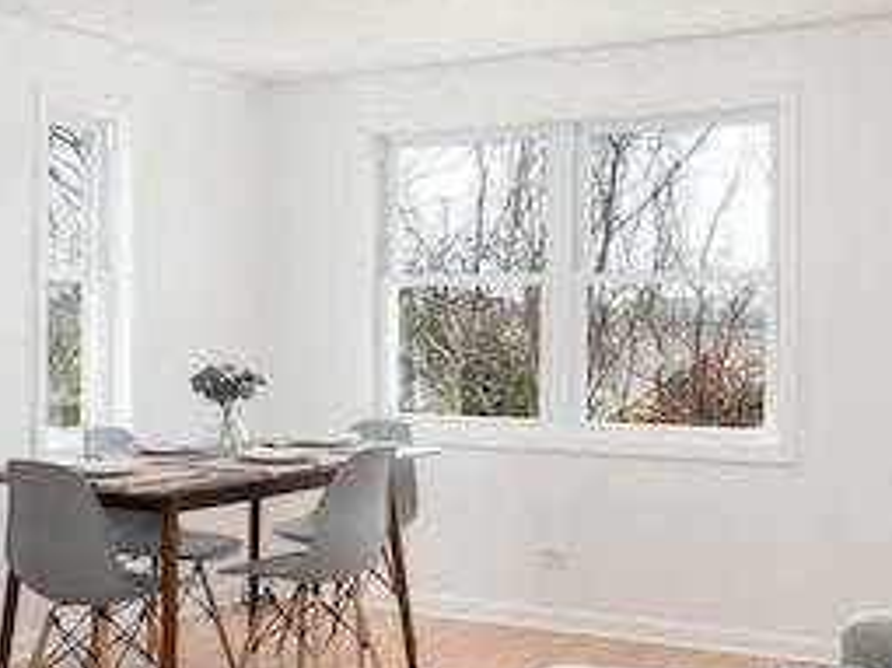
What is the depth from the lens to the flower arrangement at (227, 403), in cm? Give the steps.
Edges: (227, 361), (227, 452)
Actual size parallel to the image plane ~ 32.1 cm
Apparent size = 452 - 361 = 91 px
Focal length ~ 1410 px
Depth = focal length * actual size / apparent size = 1410 * 32.1 / 91 = 497.4 cm
